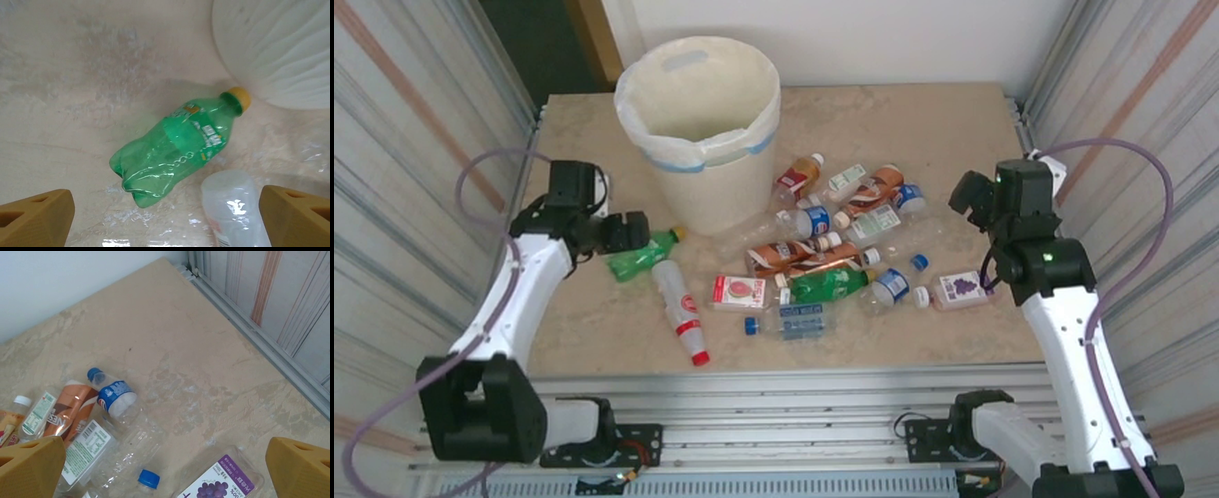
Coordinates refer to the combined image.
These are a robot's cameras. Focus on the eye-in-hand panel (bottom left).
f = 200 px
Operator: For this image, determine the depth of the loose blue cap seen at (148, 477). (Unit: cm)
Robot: 29.6 cm
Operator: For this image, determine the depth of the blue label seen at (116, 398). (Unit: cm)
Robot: 35.8 cm
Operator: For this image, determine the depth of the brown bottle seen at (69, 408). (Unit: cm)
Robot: 31.9 cm
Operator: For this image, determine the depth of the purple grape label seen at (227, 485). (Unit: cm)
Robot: 27.0 cm
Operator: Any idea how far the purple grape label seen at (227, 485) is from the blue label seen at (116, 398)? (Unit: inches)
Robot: 8.6 in
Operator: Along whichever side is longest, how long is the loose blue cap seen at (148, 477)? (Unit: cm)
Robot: 3.0 cm
